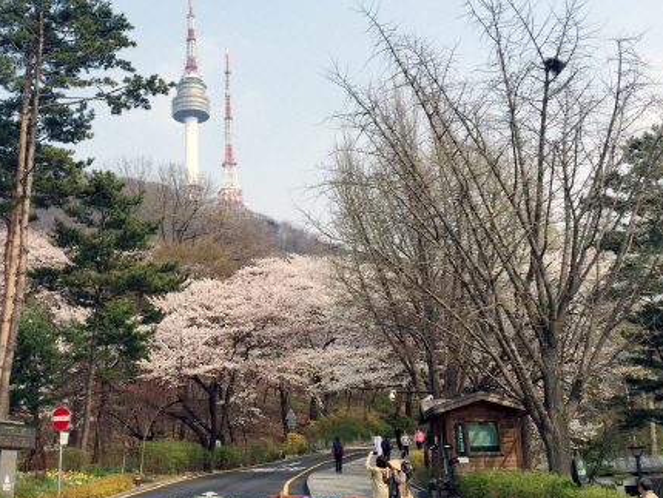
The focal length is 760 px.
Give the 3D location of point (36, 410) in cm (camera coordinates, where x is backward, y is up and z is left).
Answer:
(-3022, -655, 1193)

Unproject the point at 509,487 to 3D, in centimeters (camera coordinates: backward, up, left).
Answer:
(-2059, -616, -456)

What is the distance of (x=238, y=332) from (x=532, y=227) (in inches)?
1064

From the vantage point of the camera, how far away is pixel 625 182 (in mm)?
21027

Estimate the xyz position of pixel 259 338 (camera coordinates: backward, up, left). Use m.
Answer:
(-45.39, -5.30, 4.30)

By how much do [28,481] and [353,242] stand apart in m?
14.4

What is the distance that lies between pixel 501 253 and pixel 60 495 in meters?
14.1

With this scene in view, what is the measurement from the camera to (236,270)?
52851 mm

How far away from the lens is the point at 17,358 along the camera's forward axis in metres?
29.5

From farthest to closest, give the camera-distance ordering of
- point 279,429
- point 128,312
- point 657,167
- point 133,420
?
1. point 279,429
2. point 133,420
3. point 128,312
4. point 657,167

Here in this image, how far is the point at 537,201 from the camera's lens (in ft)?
63.2

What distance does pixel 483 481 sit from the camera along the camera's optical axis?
21906 mm

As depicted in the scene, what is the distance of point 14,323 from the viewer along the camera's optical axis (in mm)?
24832

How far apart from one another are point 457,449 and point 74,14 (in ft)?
65.3

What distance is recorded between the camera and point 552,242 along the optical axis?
2868 cm

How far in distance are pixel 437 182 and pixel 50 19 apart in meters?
15.0

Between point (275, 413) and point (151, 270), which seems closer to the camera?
point (151, 270)

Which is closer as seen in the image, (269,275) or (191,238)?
(269,275)

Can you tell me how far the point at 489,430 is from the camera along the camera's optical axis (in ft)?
83.7

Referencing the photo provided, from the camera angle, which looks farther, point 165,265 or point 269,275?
point 269,275

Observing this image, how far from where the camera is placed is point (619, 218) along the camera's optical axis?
19738 mm

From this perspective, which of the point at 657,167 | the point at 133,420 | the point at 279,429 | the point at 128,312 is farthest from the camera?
the point at 279,429

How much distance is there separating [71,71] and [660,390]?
29097 mm
